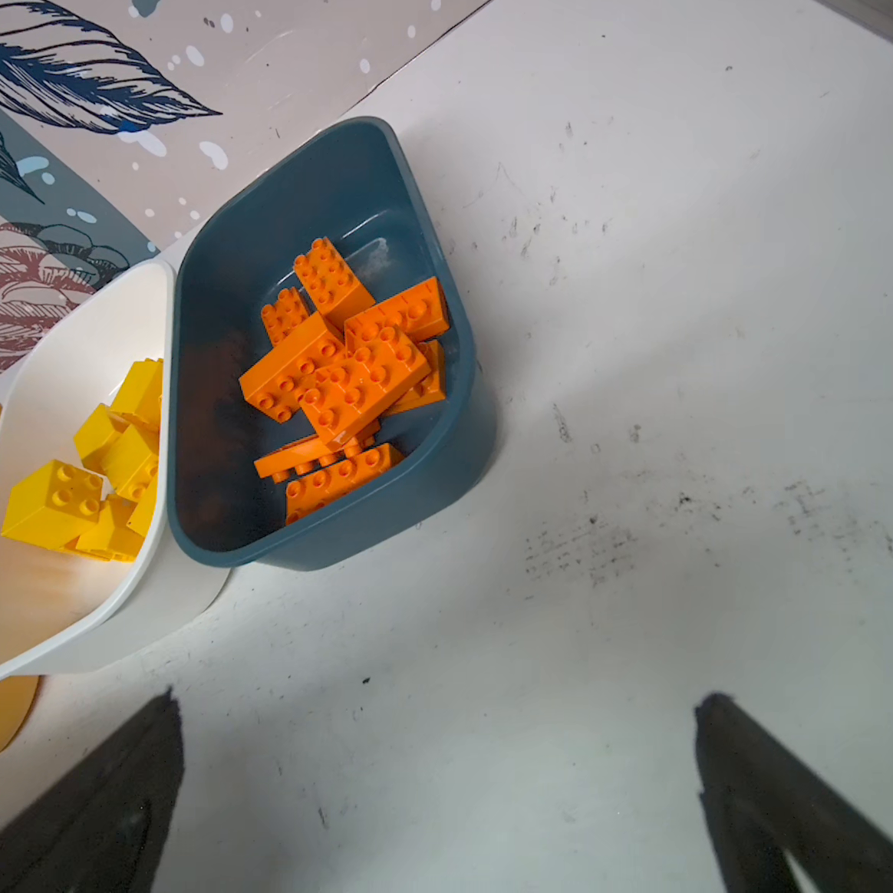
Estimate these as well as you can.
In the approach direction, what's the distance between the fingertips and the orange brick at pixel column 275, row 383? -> ~22.3 centimetres
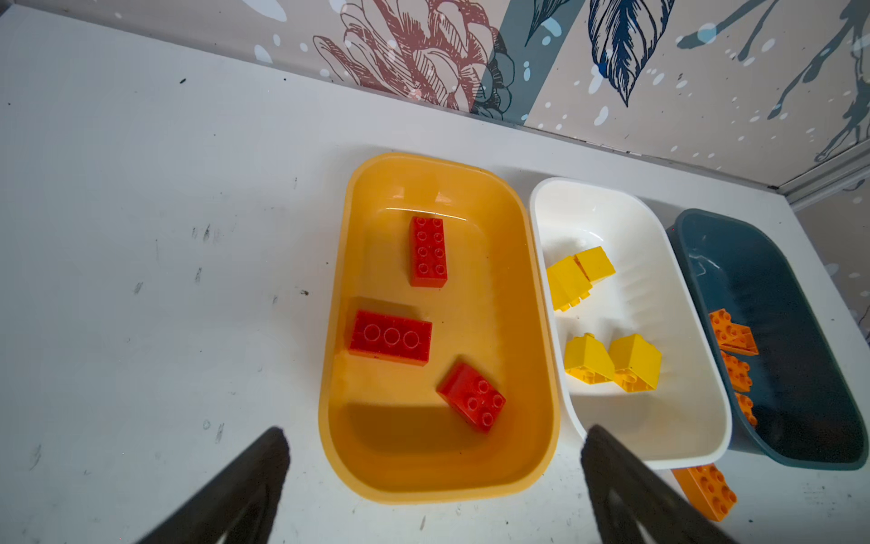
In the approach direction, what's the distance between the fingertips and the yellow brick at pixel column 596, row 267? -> ~22.3 centimetres
